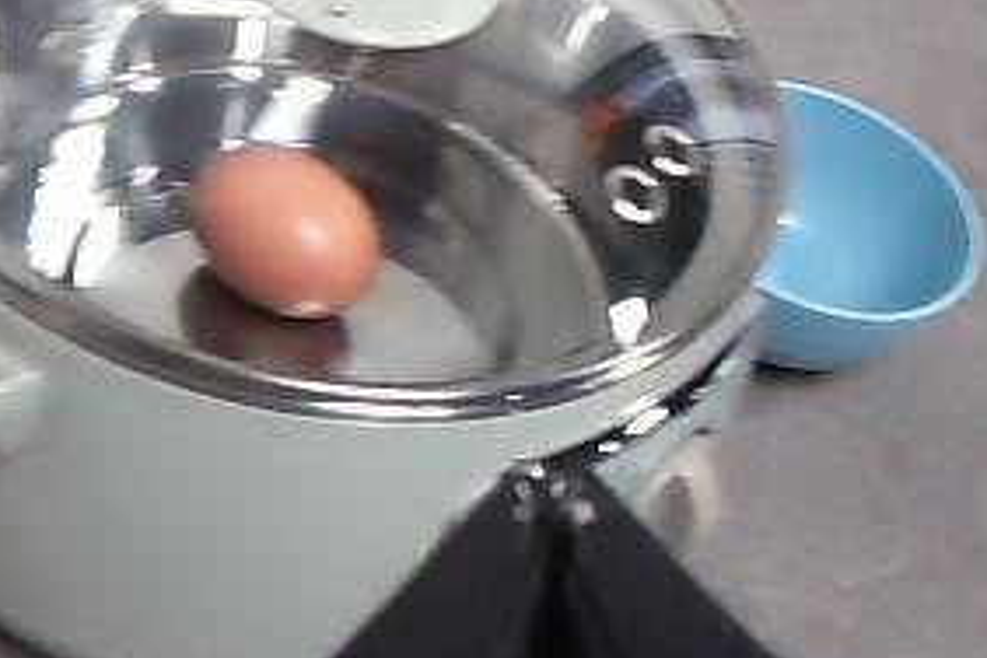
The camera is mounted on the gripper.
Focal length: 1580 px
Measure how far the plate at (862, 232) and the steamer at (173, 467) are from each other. Approx. 31.9 cm
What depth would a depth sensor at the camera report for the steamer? Approx. 33.0 cm
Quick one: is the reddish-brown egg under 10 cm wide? Yes
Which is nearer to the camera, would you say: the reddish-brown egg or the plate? The reddish-brown egg
